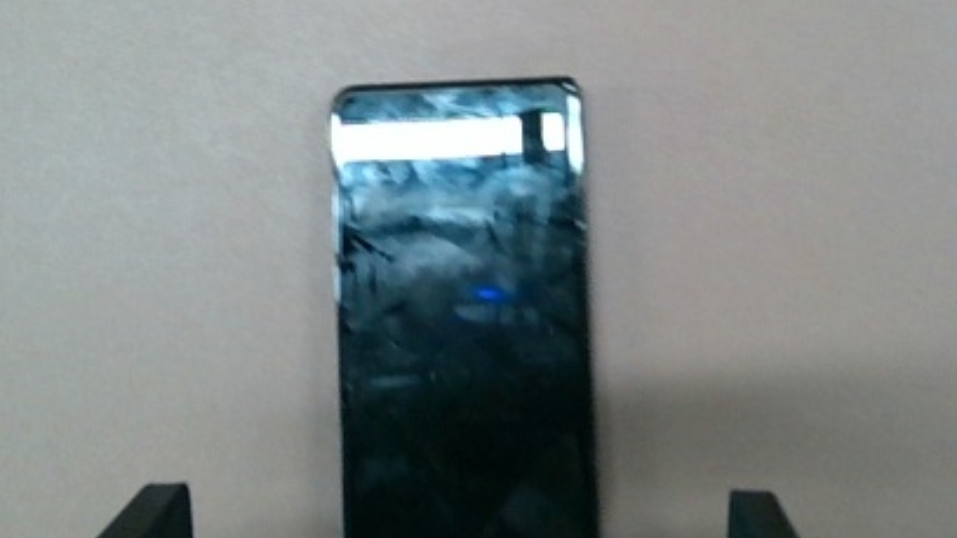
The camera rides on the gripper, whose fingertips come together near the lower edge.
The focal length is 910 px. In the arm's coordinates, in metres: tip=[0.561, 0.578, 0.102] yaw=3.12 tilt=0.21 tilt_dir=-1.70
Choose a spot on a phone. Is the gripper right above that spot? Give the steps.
Phone: at (466, 395)
Spot straight below the gripper: (479, 431)
Error right in the image ≈ -0.003 m
Error up in the image ≈ 0.010 m
Image right, in the arm's axes = (cos(yaw), sin(yaw)) = (cos(3.12), sin(3.12)) = (-1.000, 0.022)
Image up, in the arm's axes = (-sin(yaw), cos(yaw)) = (-0.022, -1.000)
Move = error right × image right + error up × image up = -0.003 × (-1.000, 0.022) + 0.010 × (-0.022, -1.000) = (0.003, -0.010) m
Target = tip + move = (0.561, 0.578) + (0.003, -0.010) = (0.564, 0.568) m
Distance to move = √(0.003² + (-0.010)²) = 0.010 m
Lined up (within 0.02 m)? 0.010 < 0.02, so yes
